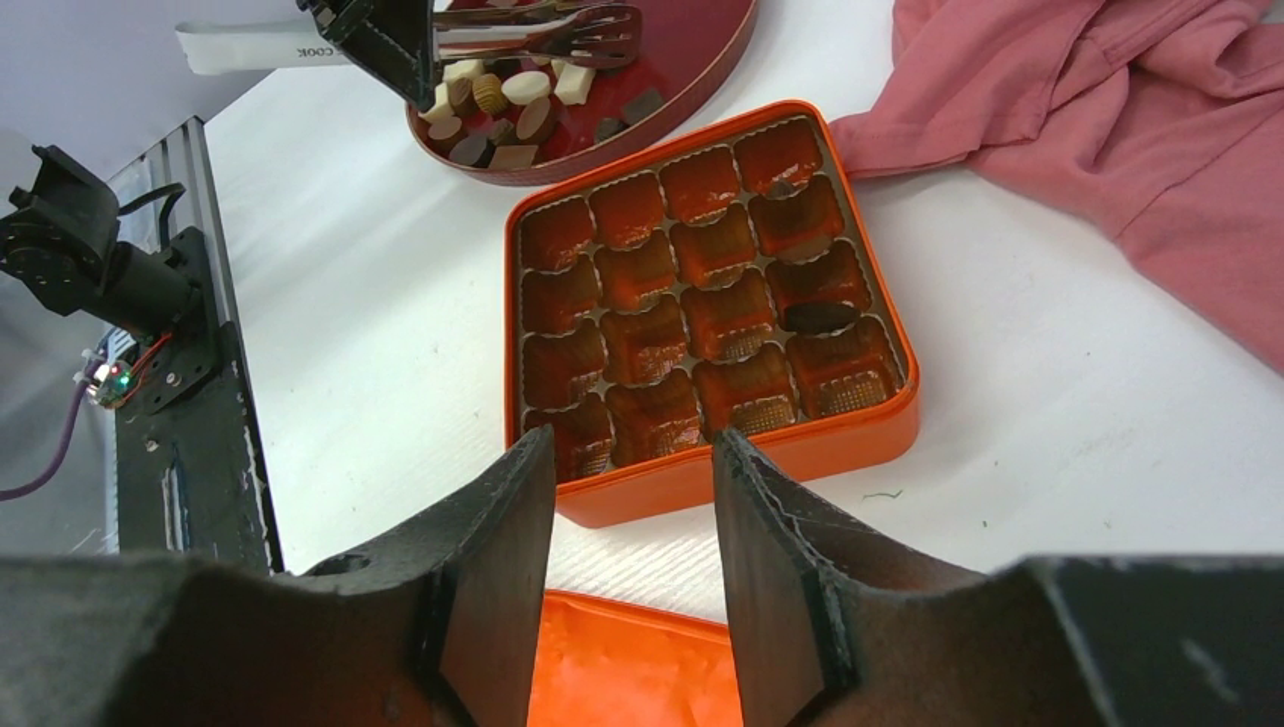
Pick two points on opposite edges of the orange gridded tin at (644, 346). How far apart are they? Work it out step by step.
Real size ≈ 18.0 cm
Edges: (507, 394), (877, 266)
Apparent size = √((877 − 507)² + (394 − 266)²) = 392 px
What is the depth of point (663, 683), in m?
0.283
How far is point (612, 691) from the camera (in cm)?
29.0
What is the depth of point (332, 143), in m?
0.600
